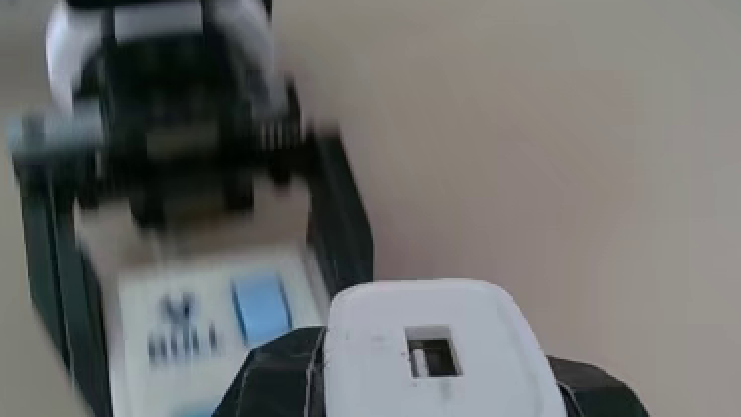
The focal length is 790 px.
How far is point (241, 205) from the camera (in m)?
0.244
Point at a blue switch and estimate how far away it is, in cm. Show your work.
Position in the image: (257, 292)
Edges: (239, 314), (287, 301)
Span in pixels = √((287 − 239)² + (314 − 301)²) = 50 px
True span ≈ 1.2 cm
Depth = focal length × true span ÷ span in pixels = 790 × 1.2 ÷ 50 = 19.0 cm
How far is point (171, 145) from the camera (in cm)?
20.3
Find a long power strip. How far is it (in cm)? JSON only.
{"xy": [195, 316], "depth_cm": 18.9}
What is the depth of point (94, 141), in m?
0.195
